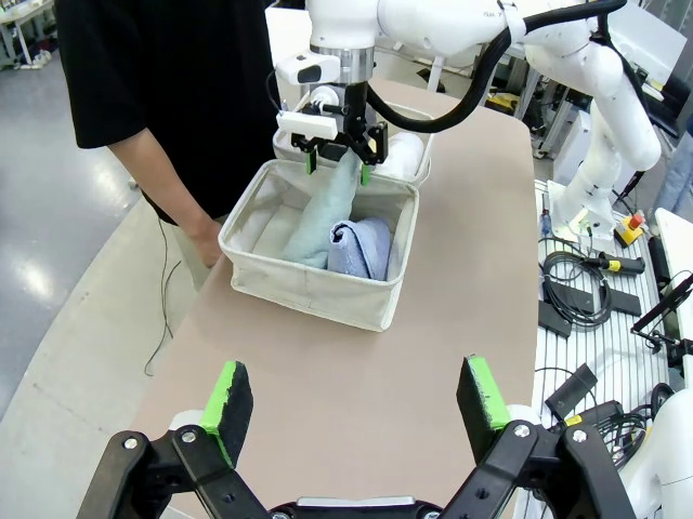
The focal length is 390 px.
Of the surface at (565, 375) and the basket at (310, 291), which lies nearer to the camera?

basket at (310, 291)

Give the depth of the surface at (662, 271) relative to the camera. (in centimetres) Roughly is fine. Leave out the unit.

93

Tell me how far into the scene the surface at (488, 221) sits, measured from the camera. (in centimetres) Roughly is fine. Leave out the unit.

80

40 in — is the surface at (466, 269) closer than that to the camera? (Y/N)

Y

